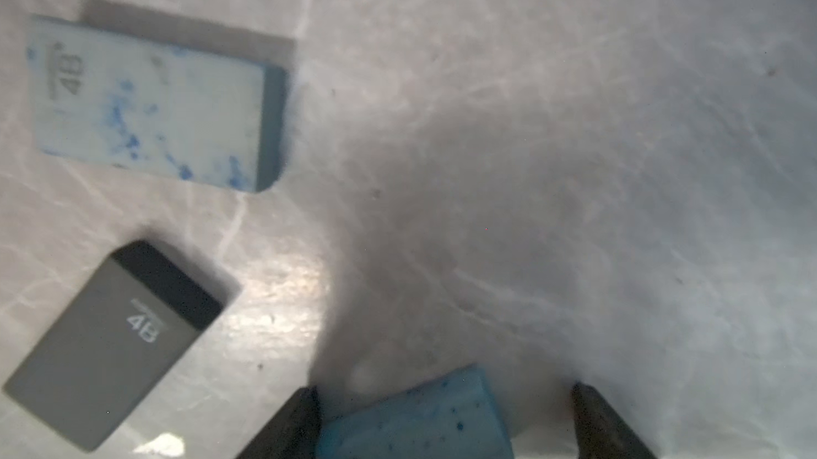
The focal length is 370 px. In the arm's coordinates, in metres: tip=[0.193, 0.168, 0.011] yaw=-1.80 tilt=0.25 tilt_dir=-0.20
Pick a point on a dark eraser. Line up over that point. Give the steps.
Dark eraser: pixel (113, 343)
Going straight down, the gripper lands at: (449, 408)
Error right in the image ≈ -0.075 m
Error up in the image ≈ 0.023 m
Image right, in the arm's axes = (cos(yaw), sin(yaw)) = (cos(-1.80), sin(-1.80)) = (-0.227, -0.974)
Image up, in the arm's axes = (-sin(yaw), cos(yaw)) = (0.974, -0.227)
Move = error right * image right + error up * image up = -0.075 * (-0.227, -0.974) + 0.023 * (0.974, -0.227) = (0.039, 0.068) m
New position = tip + move = (0.193, 0.168) + (0.039, 0.068) = (0.232, 0.236) m
Length of the move = sqrt(0.039^2 + 0.068^2) = 0.078 m
Lined up already (within 0.02 m)? 0.078 >= 0.02, so no
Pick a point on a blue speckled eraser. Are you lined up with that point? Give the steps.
Blue speckled eraser: pixel (416, 446)
Going straight down, the gripper lands at: (449, 408)
Error right in the image ≈ -0.007 m
Error up in the image ≈ -0.004 m
Image right, in the arm's axes = (cos(yaw), sin(yaw)) = (cos(-1.80), sin(-1.80)) = (-0.227, -0.974)
Image up, in the arm's axes = (-sin(yaw), cos(yaw)) = (0.974, -0.227)
Move = error right * image right + error up * image up = -0.007 * (-0.227, -0.974) + (-0.004) * (0.974, -0.227) = (-0.002, 0.008) m
New position = tip + move = (0.193, 0.168) + (-0.002, 0.008) = (0.191, 0.176) m
Length of the move = sqrt((-0.002)^2 + 0.008^2) = 0.008 m
Lined up (within 0.02 m)? 0.008 < 0.02, so yes
